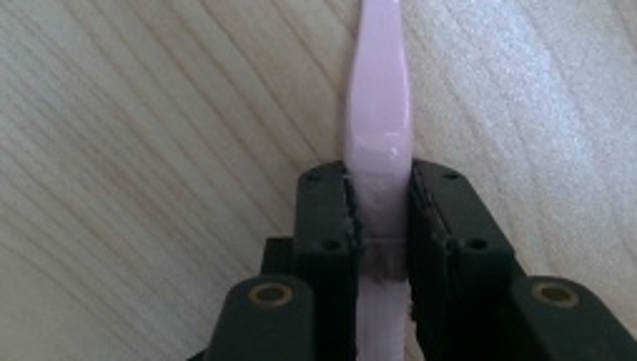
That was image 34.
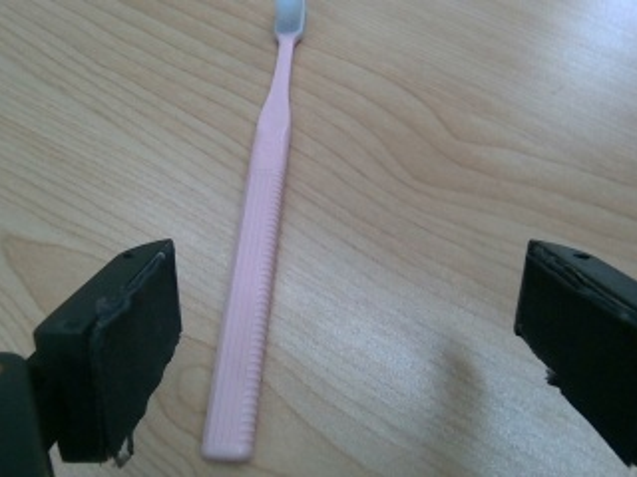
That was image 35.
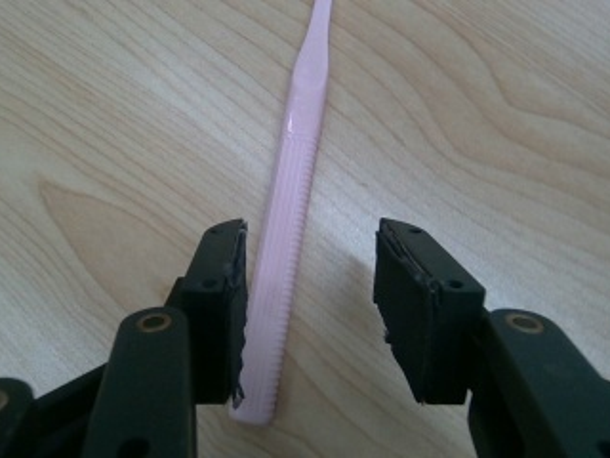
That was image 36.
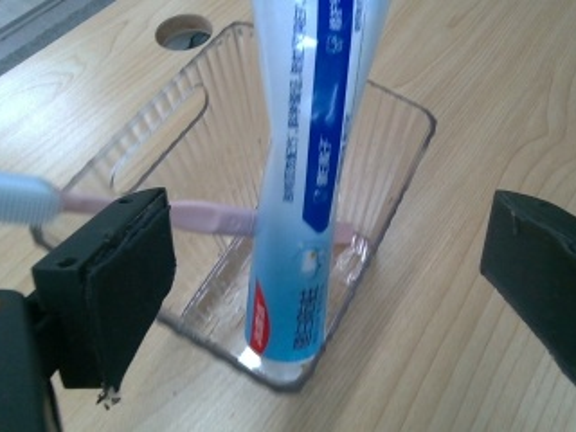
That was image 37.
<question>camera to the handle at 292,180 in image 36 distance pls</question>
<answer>5.3 inches</answer>
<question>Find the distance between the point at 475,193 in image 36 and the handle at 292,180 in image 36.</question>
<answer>2.3 inches</answer>
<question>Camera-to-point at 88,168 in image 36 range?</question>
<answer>5.4 inches</answer>
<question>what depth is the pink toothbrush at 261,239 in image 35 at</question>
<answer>5.3 inches</answer>
